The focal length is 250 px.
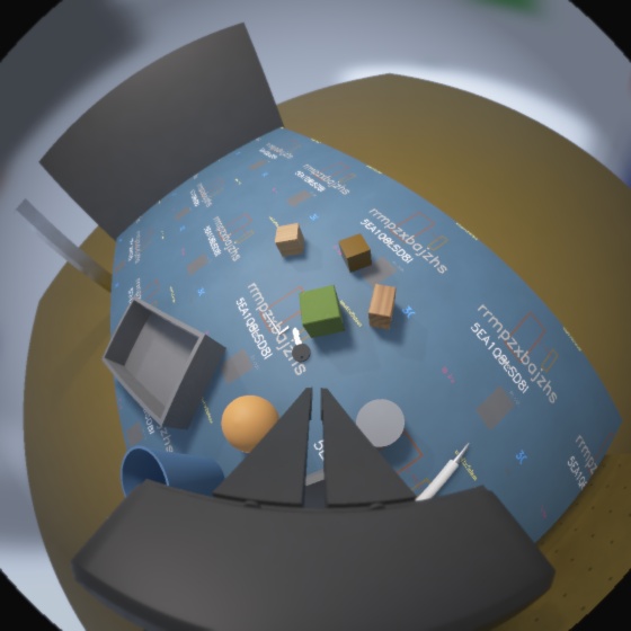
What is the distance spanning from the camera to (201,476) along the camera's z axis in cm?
21.9

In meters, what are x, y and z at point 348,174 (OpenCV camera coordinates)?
(0.069, -0.295, 0.465)

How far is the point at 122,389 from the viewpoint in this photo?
14.33 inches

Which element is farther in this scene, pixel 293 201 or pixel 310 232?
pixel 293 201

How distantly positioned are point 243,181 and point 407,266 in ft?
1.504

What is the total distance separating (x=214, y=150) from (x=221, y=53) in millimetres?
331

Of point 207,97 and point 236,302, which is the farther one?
point 207,97

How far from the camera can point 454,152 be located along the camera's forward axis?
167.3cm

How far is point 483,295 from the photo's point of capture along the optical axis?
11.40 inches

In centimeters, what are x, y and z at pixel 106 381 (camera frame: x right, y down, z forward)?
(-165.0, 52.0, 145.4)

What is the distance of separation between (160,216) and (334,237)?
551 mm

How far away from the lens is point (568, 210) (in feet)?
3.811

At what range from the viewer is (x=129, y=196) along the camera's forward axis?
1.914 ft

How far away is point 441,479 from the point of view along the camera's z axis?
0.664ft

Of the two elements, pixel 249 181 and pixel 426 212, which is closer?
pixel 426 212

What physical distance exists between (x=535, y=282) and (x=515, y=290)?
4.085 ft

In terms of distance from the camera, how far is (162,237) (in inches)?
21.22
